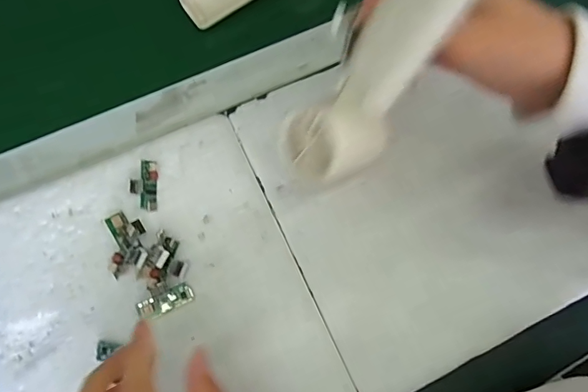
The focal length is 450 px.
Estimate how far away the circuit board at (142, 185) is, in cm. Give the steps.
Edges: (144, 159), (142, 209)
Physical size ≈ 3.9 cm
Size in the image = √((144 - 142)² + (209 - 159)²) = 50 px
Depth = focal length · physical size / size in the image = 450 · 3.9 / 50 = 35.1 cm
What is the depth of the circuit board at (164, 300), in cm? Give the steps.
Edges: (137, 314), (191, 287)
Physical size ≈ 4.3 cm
Size in the image = √((191 - 137)² + (314 - 287)²) = 60 px
Depth = focal length · physical size / size in the image = 450 · 4.3 / 60 = 32.2 cm
